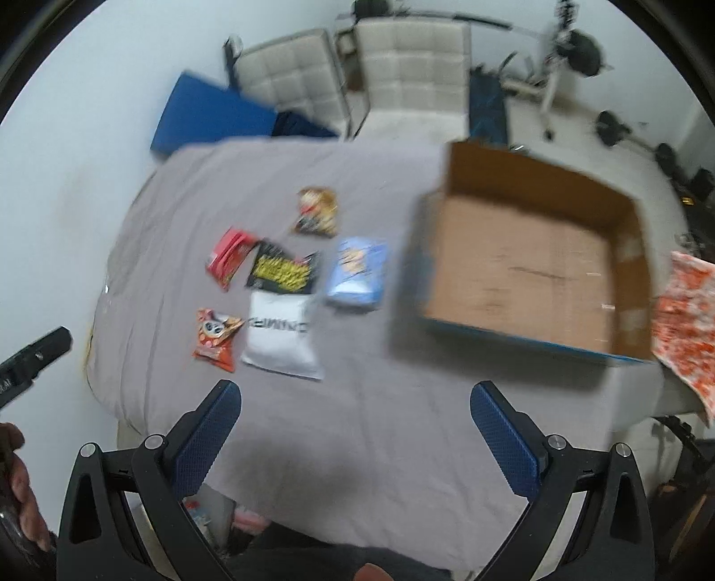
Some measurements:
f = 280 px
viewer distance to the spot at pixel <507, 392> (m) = 0.319
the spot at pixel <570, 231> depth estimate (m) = 0.351
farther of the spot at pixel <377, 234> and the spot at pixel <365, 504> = spot at pixel <377, 234>
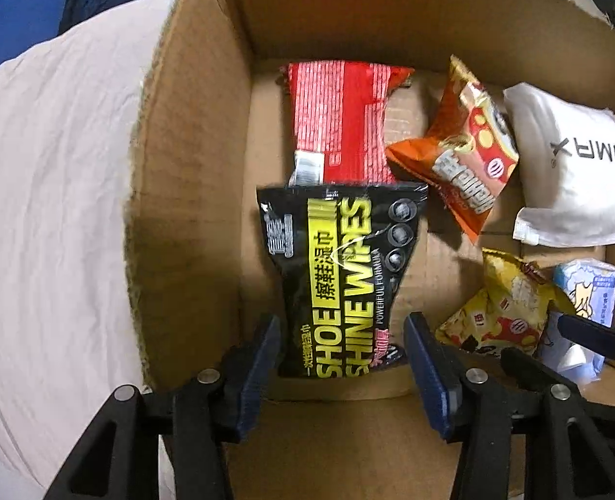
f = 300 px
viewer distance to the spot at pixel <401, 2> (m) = 0.108
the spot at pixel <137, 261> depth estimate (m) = 0.082
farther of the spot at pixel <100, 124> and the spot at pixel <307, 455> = spot at pixel <100, 124>
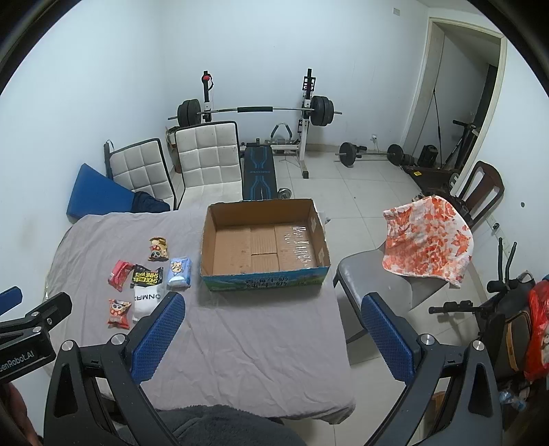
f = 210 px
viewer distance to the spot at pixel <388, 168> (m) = 2.400
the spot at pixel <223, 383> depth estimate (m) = 0.416
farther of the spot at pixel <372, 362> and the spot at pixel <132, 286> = spot at pixel <372, 362>
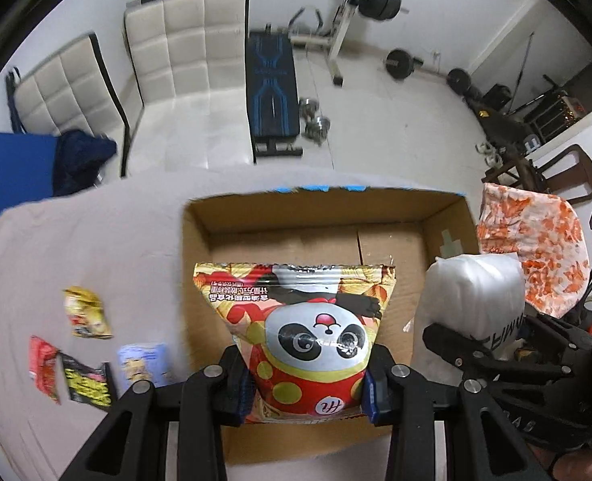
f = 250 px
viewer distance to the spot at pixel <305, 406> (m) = 0.071
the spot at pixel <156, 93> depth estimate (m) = 0.677
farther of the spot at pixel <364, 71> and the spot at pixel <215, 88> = spot at pixel <364, 71>
